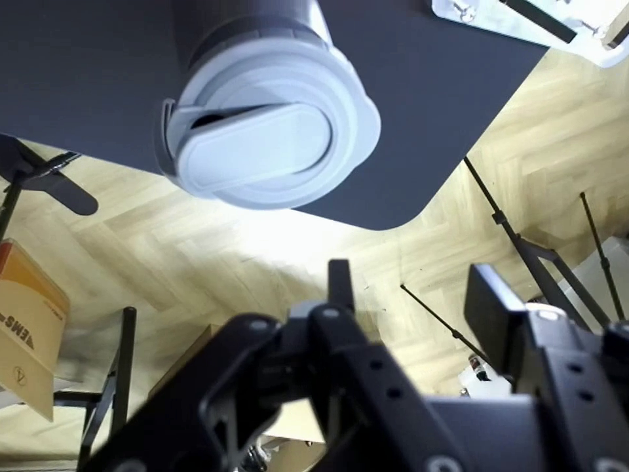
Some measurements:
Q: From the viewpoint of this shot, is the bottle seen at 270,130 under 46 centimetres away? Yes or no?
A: Yes
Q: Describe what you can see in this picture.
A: A cup or bottle with a round grey lid is on a dark tabletop above a light wood herringbone floor, with black gripper parts in the foreground and stand legs and a cardboard box below.
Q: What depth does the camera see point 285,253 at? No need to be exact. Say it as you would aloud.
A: One hundred sixty-seven centimetres
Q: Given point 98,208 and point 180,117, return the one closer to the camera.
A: Point 180,117
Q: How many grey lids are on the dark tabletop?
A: There is one grey lid on the tabletop.
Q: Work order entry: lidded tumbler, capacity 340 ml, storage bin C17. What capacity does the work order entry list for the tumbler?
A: 340 ml
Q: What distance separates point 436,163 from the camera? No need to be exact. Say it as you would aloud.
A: Fifty-five centimetres
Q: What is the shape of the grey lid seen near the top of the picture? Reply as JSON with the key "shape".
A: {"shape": "round"}
